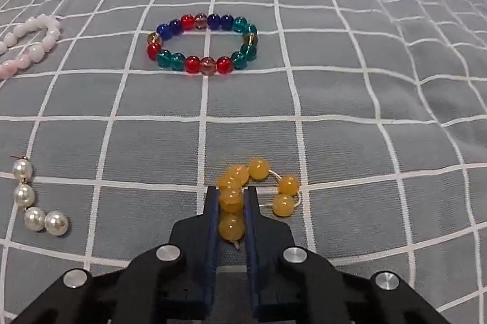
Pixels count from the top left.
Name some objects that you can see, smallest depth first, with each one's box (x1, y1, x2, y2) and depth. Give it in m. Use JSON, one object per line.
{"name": "white pearl bead string", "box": [12, 157, 69, 236], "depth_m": 0.112}
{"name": "multicolored bead bracelet", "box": [147, 13, 258, 75], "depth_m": 0.174}

